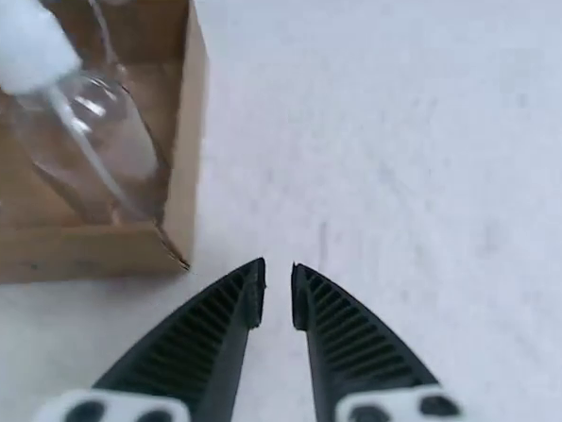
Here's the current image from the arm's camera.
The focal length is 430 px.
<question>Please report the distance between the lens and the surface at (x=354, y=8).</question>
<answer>29.3 cm.</answer>
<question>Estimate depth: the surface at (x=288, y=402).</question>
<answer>18.8 cm.</answer>
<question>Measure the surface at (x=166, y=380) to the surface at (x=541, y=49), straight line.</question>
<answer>28.9 cm.</answer>
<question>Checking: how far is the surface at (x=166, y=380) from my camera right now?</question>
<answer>8.6 cm.</answer>
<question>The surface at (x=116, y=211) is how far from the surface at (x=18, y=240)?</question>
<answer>3.8 cm.</answer>
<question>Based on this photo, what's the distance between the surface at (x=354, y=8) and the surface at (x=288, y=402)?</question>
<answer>25.0 cm.</answer>
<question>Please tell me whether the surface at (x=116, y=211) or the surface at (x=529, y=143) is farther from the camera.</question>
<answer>The surface at (x=529, y=143).</answer>
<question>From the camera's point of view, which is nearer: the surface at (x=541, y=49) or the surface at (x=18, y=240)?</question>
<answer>The surface at (x=18, y=240).</answer>
